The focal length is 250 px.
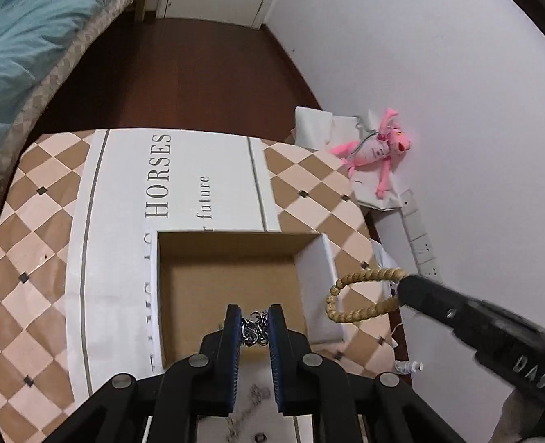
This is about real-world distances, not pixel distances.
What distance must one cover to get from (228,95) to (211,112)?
186mm

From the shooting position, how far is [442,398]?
1.923ft

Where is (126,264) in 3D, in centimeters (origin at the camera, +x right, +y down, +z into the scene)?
(-16.2, 4.5, 24.3)

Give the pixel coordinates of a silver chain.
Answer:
(254, 330)

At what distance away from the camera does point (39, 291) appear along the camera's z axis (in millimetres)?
181

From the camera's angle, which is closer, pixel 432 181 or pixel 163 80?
pixel 432 181

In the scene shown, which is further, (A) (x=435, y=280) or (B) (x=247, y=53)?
(B) (x=247, y=53)

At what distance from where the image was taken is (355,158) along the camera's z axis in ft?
2.877

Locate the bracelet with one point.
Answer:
[353, 296]

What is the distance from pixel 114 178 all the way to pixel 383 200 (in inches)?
34.33

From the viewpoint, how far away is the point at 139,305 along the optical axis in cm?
22.9

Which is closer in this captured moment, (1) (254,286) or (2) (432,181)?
(1) (254,286)

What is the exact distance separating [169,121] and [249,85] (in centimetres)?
57.0

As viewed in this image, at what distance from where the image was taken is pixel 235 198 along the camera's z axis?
1.110ft

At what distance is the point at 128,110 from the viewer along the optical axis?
2.943ft

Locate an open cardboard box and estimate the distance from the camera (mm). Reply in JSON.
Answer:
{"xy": [308, 263], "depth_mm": 296}

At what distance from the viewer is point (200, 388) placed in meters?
0.066

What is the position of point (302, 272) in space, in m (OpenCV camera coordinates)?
(0.038, 0.063, 0.307)

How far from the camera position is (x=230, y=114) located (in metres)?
1.110

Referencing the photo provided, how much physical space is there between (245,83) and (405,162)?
38.04 inches
